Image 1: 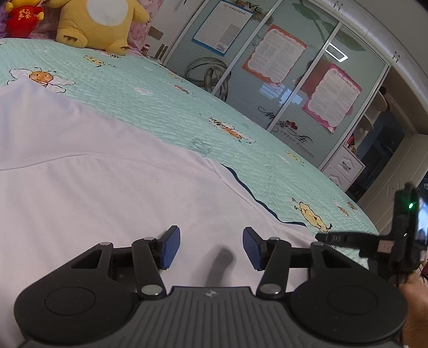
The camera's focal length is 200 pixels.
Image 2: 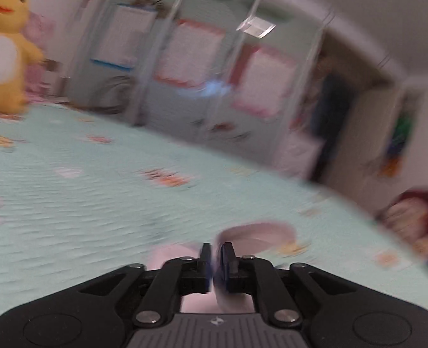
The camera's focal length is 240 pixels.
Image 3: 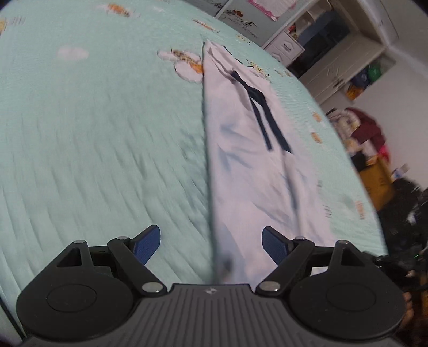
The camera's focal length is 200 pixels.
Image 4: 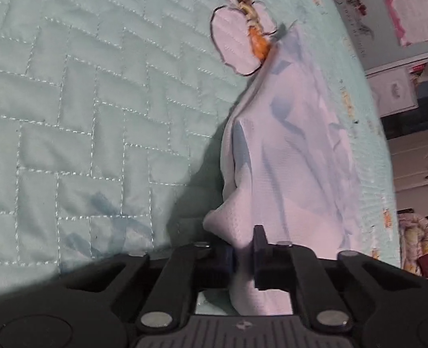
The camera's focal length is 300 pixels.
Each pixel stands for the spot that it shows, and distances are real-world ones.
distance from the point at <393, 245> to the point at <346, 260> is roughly 40 inches
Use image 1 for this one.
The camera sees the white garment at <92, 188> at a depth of 5 inches.
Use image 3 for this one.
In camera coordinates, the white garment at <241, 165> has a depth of 10 inches.
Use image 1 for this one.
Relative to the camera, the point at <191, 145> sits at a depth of 12 inches.
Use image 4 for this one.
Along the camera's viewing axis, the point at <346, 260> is 3 inches out.
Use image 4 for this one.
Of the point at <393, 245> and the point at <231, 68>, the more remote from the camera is the point at <393, 245>.
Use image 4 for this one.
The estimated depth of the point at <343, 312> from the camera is 2 inches.
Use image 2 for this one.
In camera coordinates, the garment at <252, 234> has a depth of 7 inches.
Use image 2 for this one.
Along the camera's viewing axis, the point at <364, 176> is 87 inches out.
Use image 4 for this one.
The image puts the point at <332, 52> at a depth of 24 inches.
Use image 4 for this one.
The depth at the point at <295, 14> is 16 inches.
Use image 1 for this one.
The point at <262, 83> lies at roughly 71 inches from the camera.
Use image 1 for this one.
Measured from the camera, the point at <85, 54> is 18 inches away.
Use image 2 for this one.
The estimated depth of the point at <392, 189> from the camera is 74 inches.
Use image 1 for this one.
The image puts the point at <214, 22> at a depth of 66 inches.
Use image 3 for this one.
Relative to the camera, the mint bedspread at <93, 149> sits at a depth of 6 inches.
